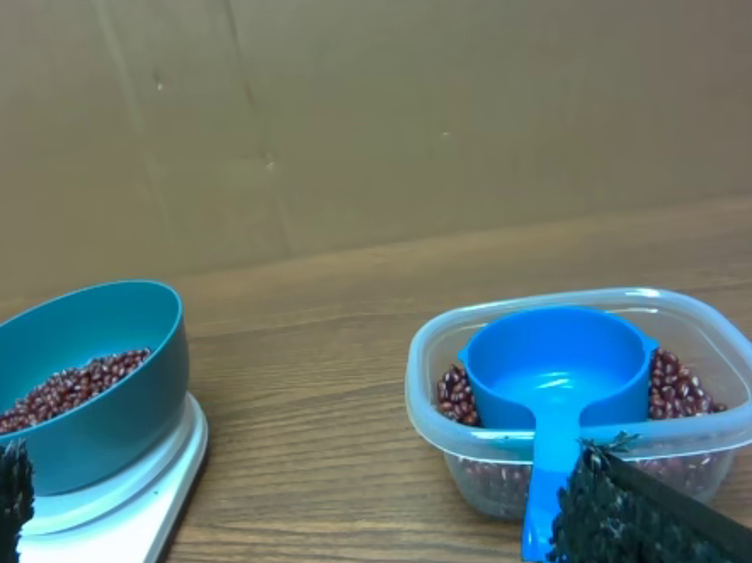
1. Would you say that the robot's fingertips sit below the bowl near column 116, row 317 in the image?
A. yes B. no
A. yes
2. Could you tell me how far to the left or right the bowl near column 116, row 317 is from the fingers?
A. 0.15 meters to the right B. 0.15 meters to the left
B. 0.15 meters to the left
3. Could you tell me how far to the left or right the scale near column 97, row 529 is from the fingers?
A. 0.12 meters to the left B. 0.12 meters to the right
A. 0.12 meters to the left
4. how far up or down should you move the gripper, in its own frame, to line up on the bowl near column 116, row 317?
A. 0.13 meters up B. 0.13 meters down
B. 0.13 meters down
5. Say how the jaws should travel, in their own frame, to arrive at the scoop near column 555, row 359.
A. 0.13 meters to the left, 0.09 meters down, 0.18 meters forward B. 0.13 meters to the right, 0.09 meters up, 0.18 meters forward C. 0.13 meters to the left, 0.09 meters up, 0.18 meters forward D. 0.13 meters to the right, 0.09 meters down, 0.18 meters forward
D. 0.13 meters to the right, 0.09 meters down, 0.18 meters forward
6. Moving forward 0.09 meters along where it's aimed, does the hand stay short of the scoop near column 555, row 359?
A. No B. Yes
B. Yes
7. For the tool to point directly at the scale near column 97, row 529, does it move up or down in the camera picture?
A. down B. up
A. down
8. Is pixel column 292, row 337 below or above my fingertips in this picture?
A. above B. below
A. above
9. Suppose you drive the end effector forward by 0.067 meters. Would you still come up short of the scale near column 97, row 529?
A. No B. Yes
B. Yes
